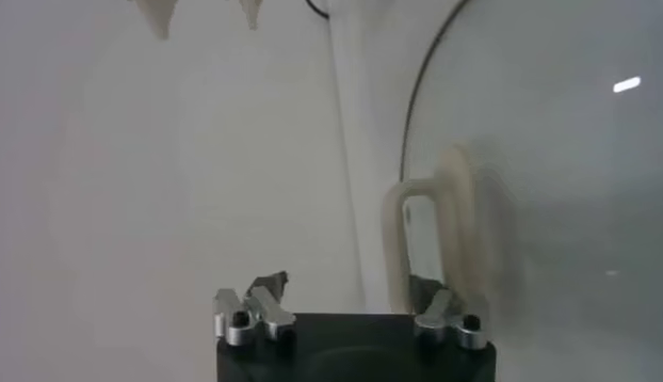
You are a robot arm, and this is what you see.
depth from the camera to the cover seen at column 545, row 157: 0.168 metres
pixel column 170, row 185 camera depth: 0.520 metres
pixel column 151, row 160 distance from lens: 0.520 metres
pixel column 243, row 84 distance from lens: 0.543 metres
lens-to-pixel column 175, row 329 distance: 0.508 metres
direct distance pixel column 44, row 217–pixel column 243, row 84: 0.344 metres
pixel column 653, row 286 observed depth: 0.127 metres
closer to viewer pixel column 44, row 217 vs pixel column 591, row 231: pixel column 591, row 231
